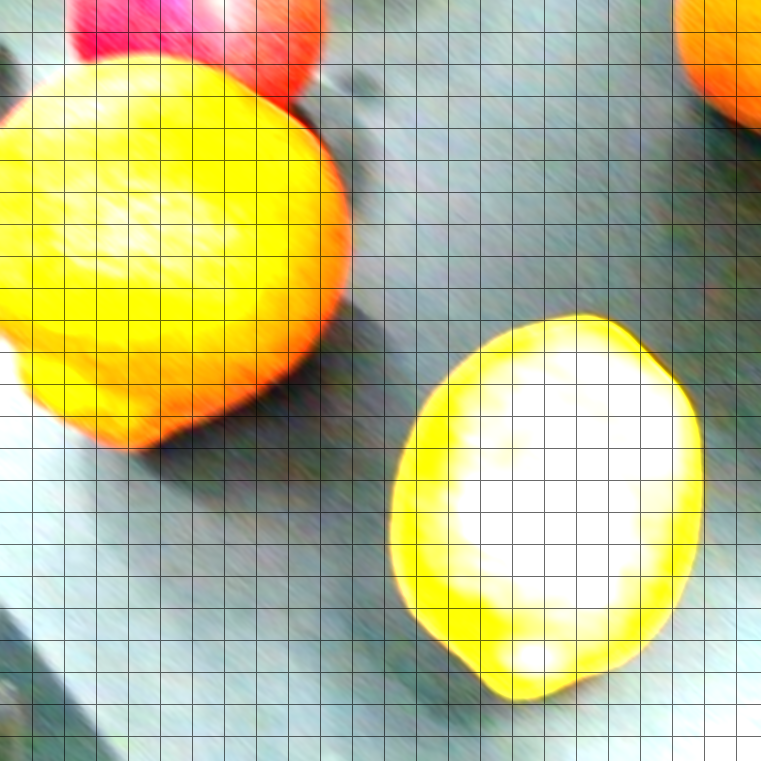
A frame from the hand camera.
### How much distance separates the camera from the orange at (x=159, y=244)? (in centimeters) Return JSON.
{"estimate_cm": 21.6}

